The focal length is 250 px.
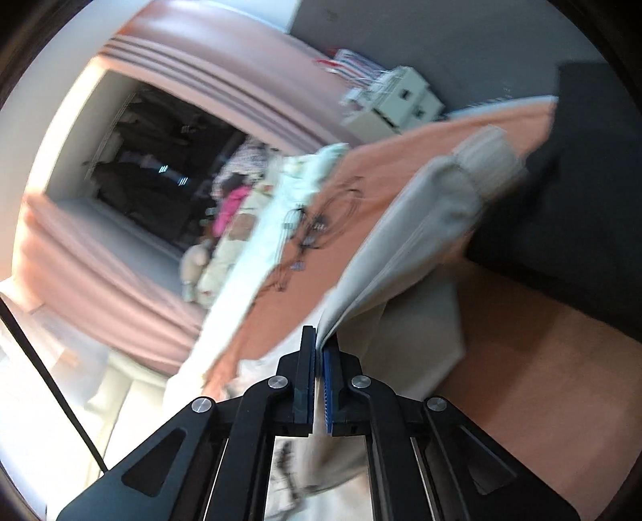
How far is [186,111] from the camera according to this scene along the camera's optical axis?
1.448m

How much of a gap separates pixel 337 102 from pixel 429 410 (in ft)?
5.510

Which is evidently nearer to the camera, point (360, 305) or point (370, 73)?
point (360, 305)

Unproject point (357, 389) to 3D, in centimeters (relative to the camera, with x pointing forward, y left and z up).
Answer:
(7.0, -1.3, -3.7)

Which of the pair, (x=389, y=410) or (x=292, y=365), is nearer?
(x=389, y=410)

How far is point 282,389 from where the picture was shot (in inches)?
2.76

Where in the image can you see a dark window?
(160, 168)

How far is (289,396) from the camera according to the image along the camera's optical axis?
0.236 feet

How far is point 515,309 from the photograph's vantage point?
17.3 centimetres

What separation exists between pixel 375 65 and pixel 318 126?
58.3cm

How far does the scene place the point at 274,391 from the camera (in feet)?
0.226

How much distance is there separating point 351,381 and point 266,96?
1590 millimetres

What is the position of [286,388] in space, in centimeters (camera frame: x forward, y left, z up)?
(7.1, 1.0, -3.7)

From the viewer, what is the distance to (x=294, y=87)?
1.218 m

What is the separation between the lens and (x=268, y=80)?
1164 millimetres

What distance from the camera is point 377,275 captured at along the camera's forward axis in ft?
0.376

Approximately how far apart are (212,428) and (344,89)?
1.742 m

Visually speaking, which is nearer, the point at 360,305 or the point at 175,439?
the point at 175,439
